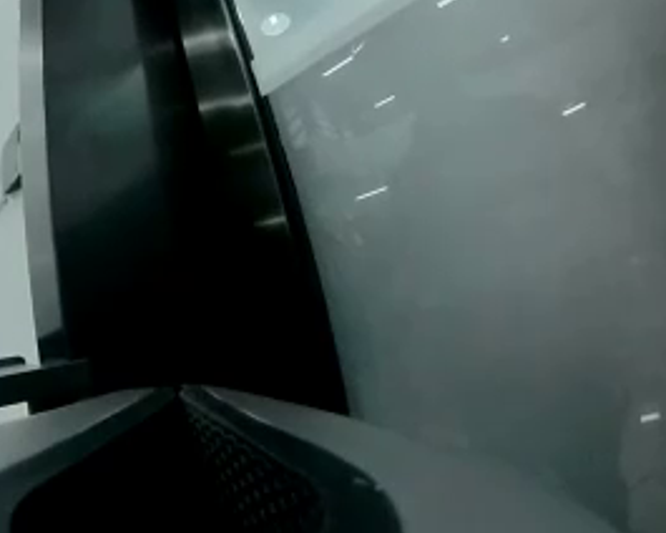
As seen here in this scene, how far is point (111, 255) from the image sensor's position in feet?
0.983

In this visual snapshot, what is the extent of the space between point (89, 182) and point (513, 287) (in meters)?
0.379

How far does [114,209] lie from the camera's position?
1.015ft

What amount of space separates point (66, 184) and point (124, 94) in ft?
0.470

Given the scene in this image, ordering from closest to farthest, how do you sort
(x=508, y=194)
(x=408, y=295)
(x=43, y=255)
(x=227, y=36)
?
(x=43, y=255), (x=508, y=194), (x=408, y=295), (x=227, y=36)

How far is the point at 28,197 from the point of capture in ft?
0.896

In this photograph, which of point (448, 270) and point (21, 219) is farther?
point (21, 219)

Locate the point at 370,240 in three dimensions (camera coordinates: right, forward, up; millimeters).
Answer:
(36, 381, 25)

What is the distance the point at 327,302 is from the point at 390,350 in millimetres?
78

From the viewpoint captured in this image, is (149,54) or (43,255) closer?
(43,255)

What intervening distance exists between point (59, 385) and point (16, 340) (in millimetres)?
394

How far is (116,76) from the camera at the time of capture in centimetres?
33.8

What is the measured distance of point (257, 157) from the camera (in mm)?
408

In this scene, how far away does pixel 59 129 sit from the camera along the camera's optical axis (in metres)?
0.269

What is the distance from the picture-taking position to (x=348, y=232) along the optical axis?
39.0cm

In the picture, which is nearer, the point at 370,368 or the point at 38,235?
the point at 38,235

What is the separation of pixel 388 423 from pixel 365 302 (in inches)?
4.73

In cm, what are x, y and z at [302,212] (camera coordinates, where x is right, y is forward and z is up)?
(-3.1, 41.0, 5.7)

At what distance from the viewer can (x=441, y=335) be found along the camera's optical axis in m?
0.359

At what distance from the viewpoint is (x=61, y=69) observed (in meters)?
0.278

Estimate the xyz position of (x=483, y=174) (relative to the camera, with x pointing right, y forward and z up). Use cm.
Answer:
(12.8, 32.8, 7.2)

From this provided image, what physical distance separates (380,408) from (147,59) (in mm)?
476

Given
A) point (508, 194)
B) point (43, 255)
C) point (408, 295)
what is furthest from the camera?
point (408, 295)
